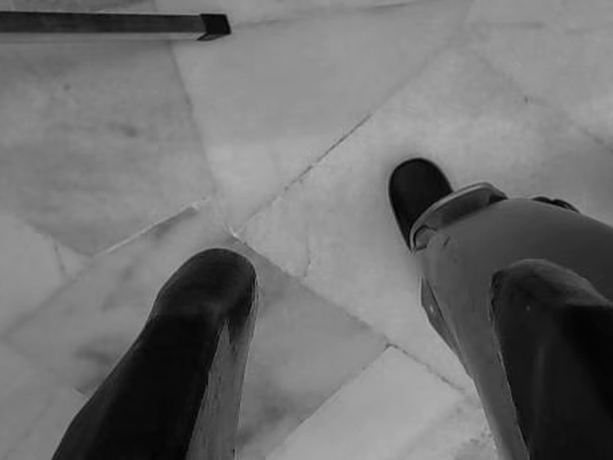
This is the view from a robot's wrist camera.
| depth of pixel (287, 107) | 62.2 centimetres. |
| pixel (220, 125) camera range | 63.7 centimetres. |
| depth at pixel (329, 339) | 65.2 centimetres. |
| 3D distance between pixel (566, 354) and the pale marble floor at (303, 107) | 56.9 centimetres. |
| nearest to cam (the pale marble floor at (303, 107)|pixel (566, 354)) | Pixel (566, 354). |
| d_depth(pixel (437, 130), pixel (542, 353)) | 52.1 centimetres. |
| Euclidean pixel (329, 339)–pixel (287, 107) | 27.5 centimetres. |
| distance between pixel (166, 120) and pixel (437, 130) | 31.0 centimetres. |
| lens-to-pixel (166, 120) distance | 64.6 centimetres. |
